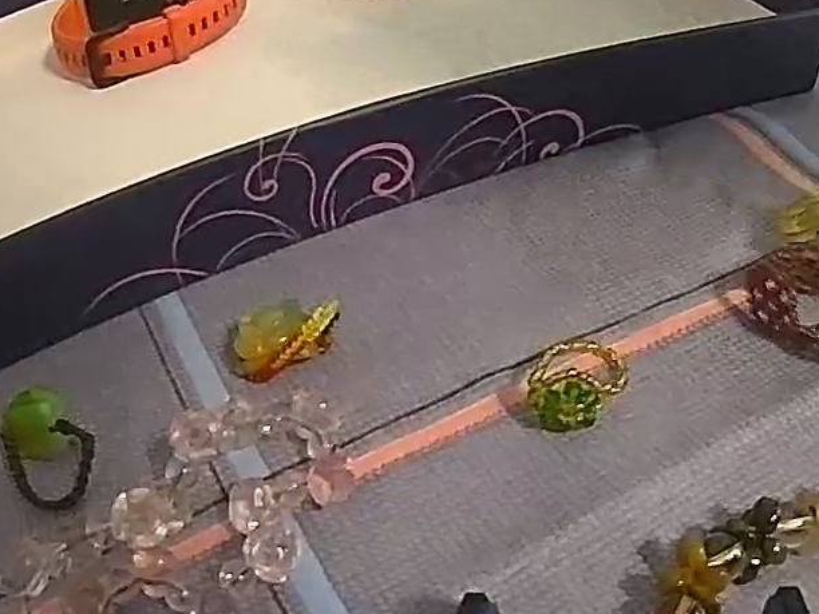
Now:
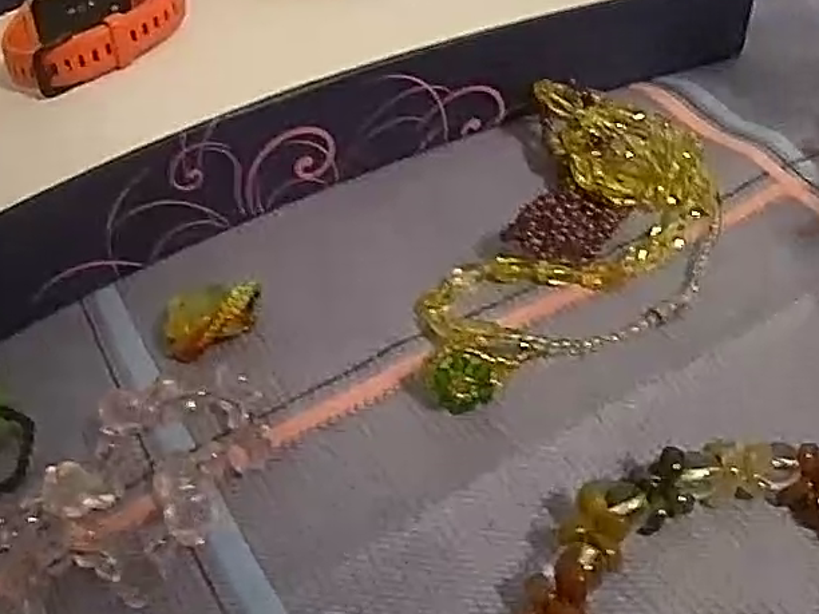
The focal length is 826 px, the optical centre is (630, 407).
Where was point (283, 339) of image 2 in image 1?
[363, 364]
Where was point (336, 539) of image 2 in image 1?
[425, 579]
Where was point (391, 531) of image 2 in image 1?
[482, 573]
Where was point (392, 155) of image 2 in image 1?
[470, 175]
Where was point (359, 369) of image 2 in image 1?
[445, 401]
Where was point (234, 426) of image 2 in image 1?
[314, 455]
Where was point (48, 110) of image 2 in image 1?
[101, 101]
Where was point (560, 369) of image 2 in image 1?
[652, 410]
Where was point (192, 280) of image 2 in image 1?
[262, 295]
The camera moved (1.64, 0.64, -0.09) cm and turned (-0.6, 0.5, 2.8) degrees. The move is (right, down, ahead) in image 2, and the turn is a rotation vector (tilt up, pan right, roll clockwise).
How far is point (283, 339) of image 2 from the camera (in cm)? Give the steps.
Same point in image 1: (363, 364)
Lens distortion: too large to triangulate
Depth ≈ 16.2 cm
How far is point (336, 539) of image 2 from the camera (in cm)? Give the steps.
Same point in image 1: (425, 579)
Lens distortion: too large to triangulate
Depth ≈ 13.5 cm
